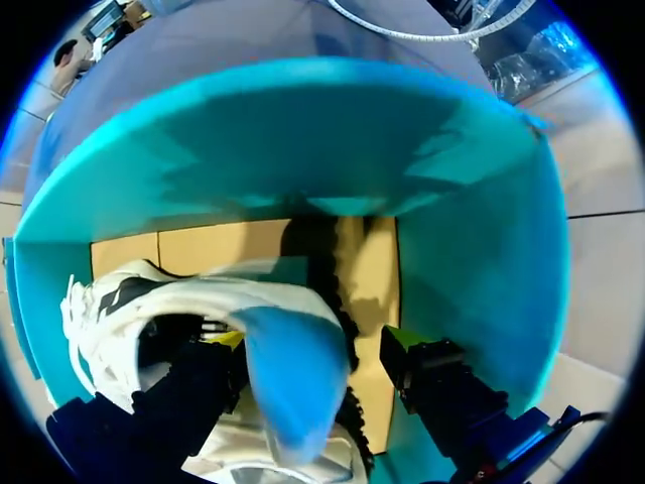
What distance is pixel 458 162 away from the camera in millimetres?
61

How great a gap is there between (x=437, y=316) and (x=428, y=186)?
0.074 meters

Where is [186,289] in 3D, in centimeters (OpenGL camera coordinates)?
(-6.0, -1.9, -8.1)

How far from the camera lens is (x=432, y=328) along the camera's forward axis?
11.2 cm

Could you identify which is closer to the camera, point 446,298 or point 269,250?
point 446,298

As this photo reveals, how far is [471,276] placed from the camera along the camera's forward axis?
0.256ft

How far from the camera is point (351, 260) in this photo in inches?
6.42

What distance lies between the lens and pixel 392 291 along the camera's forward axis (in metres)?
0.164

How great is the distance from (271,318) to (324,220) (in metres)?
0.104

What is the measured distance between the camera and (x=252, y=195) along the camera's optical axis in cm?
9.8

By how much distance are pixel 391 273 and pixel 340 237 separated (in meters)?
0.051

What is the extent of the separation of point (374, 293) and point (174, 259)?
0.174 m

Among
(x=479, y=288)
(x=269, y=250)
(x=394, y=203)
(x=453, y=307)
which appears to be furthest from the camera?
(x=269, y=250)

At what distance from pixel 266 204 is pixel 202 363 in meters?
0.087

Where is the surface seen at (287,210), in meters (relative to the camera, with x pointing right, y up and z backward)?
(-0.021, 0.023, -0.133)

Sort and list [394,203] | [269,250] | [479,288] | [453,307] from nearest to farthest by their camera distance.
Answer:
[479,288]
[453,307]
[394,203]
[269,250]

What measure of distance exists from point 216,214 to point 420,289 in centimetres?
14.4

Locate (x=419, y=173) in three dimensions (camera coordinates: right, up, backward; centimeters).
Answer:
(4.0, 2.9, -7.6)

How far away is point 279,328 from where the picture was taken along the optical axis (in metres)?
0.066

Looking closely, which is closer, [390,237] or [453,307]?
[453,307]

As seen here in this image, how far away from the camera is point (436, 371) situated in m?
0.059

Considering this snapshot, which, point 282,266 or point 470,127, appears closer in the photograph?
point 470,127

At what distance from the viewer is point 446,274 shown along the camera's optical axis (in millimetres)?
99
